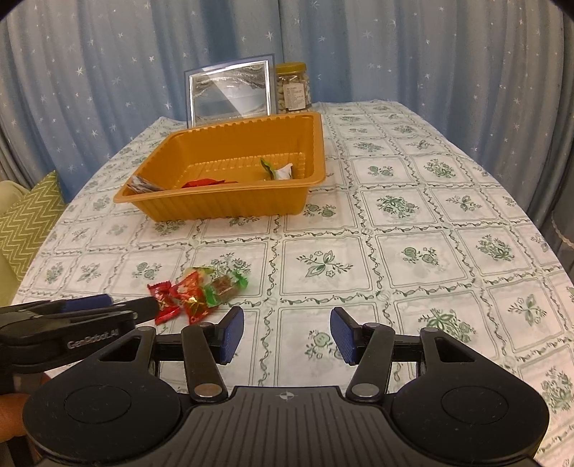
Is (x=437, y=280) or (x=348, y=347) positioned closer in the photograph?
(x=348, y=347)

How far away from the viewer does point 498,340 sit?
0.165 m

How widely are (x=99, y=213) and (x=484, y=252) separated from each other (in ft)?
1.920

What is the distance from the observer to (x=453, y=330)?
0.605ft

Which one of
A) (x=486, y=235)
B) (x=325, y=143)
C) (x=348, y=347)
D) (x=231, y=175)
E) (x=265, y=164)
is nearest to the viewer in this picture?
(x=348, y=347)

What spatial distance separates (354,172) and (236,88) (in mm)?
347

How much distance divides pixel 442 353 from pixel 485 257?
22.9 cm

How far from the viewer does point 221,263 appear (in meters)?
0.275

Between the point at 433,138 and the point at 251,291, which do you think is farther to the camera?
the point at 433,138

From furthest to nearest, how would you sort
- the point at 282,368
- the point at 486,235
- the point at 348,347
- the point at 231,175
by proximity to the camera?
the point at 231,175 > the point at 486,235 > the point at 282,368 > the point at 348,347

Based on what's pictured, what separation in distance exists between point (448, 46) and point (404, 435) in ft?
3.303

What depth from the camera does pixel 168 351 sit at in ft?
0.263

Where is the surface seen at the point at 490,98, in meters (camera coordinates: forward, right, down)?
(0.630, 0.730, -0.537)

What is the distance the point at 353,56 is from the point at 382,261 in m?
0.690

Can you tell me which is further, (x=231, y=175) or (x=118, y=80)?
(x=118, y=80)

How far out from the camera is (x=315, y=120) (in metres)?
0.364

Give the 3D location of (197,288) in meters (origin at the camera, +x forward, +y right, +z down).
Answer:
(0.230, -0.079, 0.036)

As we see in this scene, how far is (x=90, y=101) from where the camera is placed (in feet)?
2.145

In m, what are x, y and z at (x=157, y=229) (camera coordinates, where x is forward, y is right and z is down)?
(0.336, -0.175, -0.027)

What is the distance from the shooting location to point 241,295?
0.797 feet

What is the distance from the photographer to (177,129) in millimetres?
691

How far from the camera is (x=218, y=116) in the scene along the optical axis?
0.537 meters

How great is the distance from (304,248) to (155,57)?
79.8 centimetres
